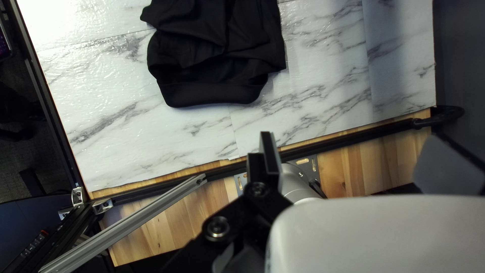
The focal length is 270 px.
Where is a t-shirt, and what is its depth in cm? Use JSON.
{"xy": [212, 91], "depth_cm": 49.2}
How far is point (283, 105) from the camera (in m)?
0.55
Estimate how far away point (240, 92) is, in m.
0.50
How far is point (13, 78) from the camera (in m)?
1.16
